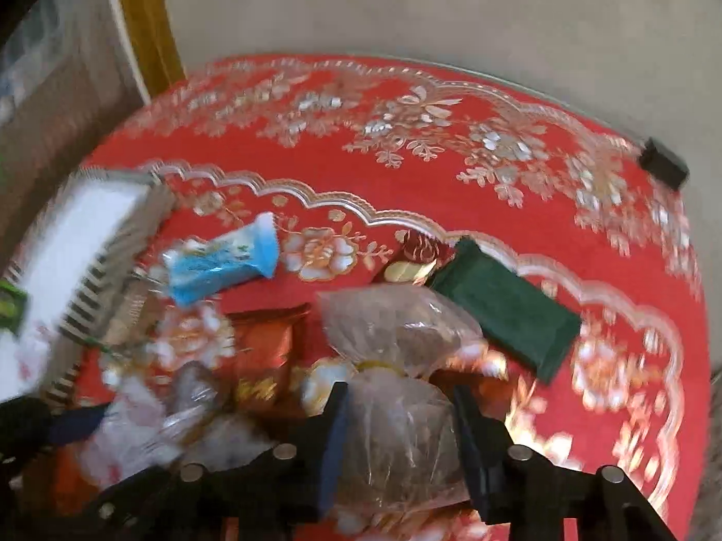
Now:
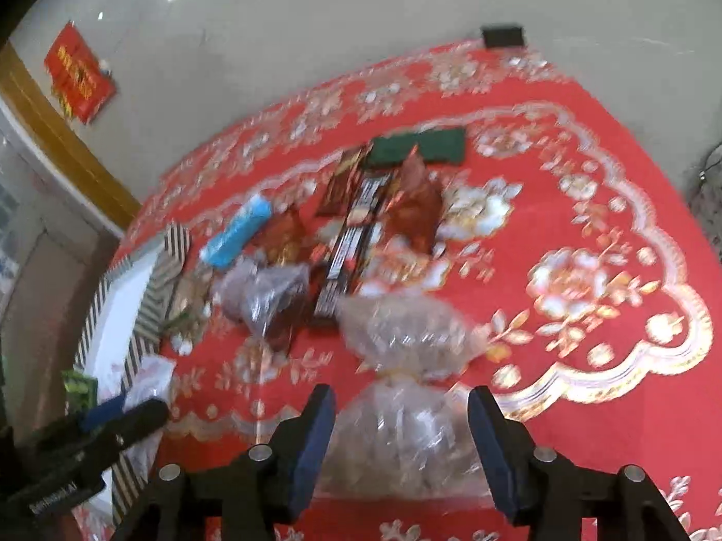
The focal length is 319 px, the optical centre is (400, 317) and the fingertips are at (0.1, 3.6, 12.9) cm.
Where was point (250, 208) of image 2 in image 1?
[251, 245]
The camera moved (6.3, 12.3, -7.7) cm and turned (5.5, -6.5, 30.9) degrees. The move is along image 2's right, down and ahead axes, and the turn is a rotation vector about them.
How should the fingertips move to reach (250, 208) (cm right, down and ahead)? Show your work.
Match in image 1: (251, 245)
Lens distortion: too large to triangulate
Estimated depth ≈ 26.1 cm
Right of the camera ≈ -14.0 cm
Down from the camera ≈ -10.2 cm
From the fingertips = (right, down, depth) - fingertips = (-14.0, -10.2, 26.1) - (0.1, 3.6, 12.9) = (-14.1, -13.8, 13.2) cm
Between the fingers? no
